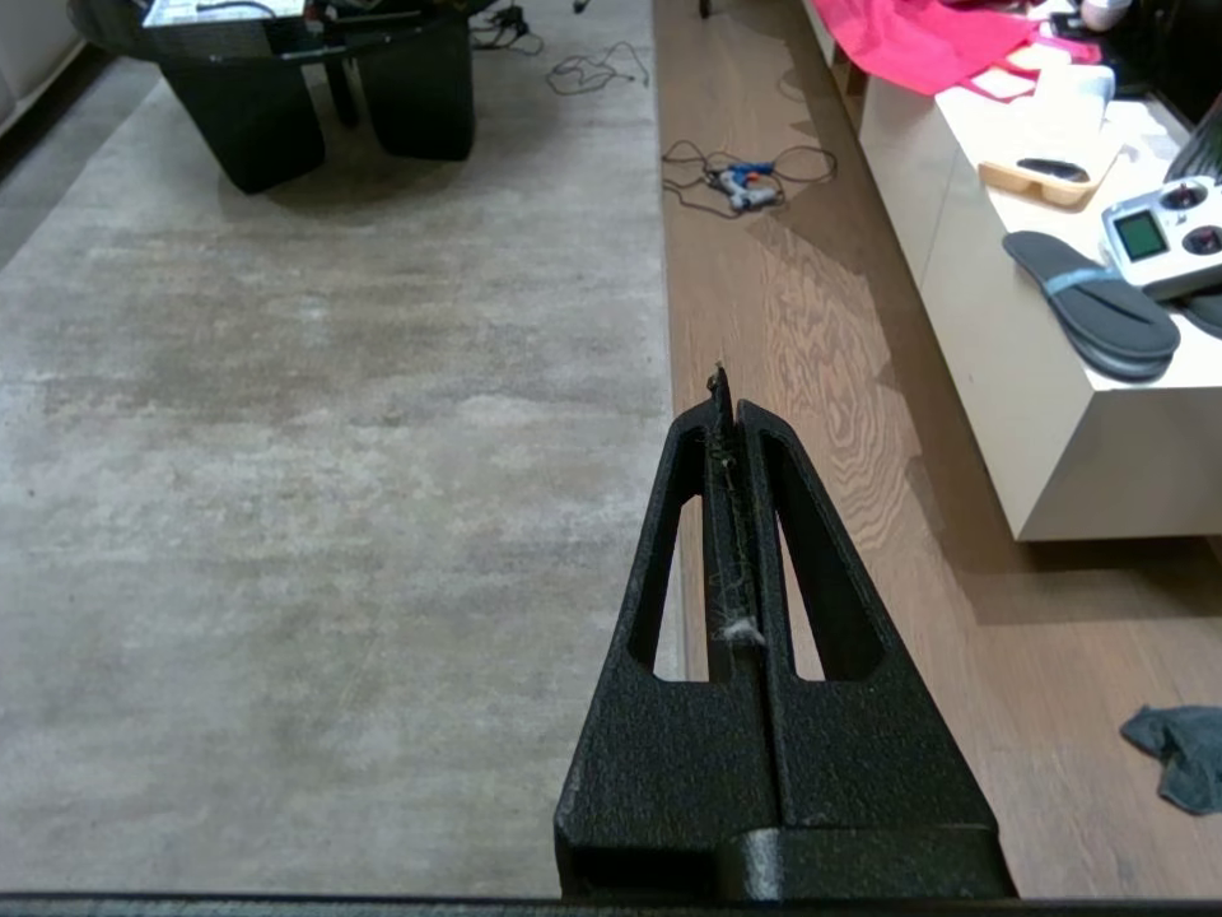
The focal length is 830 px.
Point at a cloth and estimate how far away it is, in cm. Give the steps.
Location: (1204, 757)
Edge pixels: (1194, 815), (1201, 706)
Apparent size = √((1201 − 1194)² + (815 − 706)²) = 109 px
True size ≈ 13.4 cm
Depth = focal length × true size / apparent size = 830 × 13.4 / 109 = 102.0 cm
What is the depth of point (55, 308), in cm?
165.6
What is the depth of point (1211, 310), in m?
0.983
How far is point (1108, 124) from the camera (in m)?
1.266
